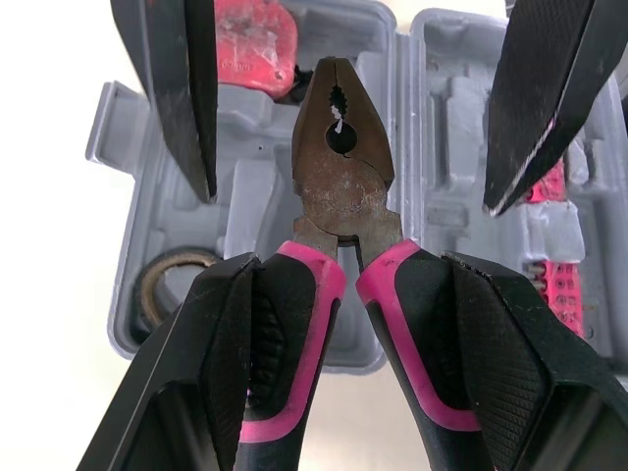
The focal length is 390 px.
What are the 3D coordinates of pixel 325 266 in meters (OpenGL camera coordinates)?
(0.003, -0.007, -0.086)

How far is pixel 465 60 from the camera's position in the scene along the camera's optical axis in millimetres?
227

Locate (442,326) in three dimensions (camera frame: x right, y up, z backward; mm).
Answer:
(26, -19, -79)

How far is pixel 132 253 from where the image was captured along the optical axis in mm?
171

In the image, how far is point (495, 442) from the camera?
6.8cm

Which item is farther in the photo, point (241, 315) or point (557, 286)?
point (557, 286)

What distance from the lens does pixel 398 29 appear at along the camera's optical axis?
0.780 ft

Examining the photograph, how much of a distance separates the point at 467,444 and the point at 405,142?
0.154 m

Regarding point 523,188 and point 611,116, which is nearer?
point 523,188

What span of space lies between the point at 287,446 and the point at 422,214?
133mm

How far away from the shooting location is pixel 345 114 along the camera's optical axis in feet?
0.353

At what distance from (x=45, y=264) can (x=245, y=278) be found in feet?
0.480

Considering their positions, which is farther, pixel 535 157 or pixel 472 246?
pixel 472 246

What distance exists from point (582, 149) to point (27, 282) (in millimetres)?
289

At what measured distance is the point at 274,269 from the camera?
0.283ft

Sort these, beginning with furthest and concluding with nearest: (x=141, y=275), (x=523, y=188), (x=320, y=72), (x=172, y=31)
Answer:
(x=141, y=275)
(x=320, y=72)
(x=523, y=188)
(x=172, y=31)

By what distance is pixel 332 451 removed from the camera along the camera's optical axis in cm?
17.0

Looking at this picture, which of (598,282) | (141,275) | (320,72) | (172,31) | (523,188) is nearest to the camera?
(172,31)

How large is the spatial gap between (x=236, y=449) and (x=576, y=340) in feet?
0.208

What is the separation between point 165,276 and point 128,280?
0.015m

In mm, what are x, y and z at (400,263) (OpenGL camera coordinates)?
(20, -7, -87)

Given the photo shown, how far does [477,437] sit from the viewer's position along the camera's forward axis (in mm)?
70

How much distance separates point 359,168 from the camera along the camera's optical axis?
4.00 inches
